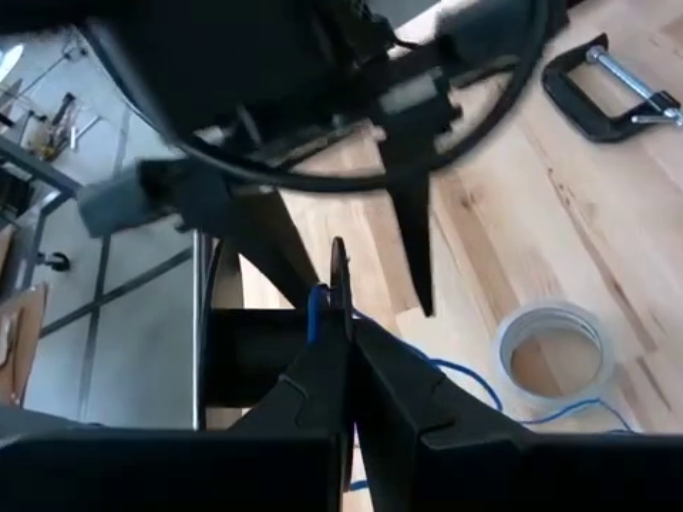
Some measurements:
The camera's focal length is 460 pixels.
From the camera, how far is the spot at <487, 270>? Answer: Approximately 0.53 m.
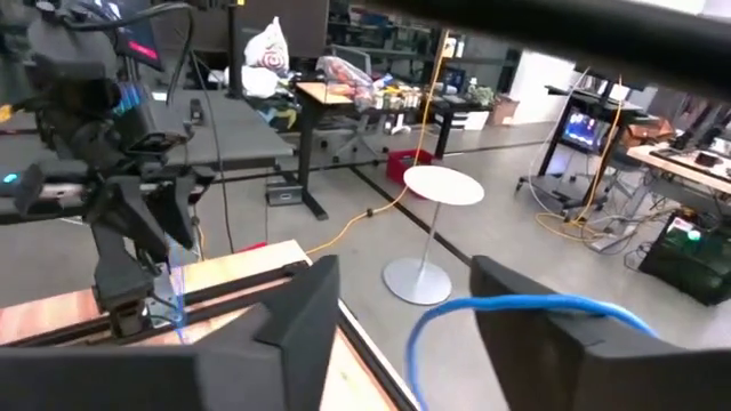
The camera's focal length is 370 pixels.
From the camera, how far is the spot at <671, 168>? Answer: Approximately 2.24 m.
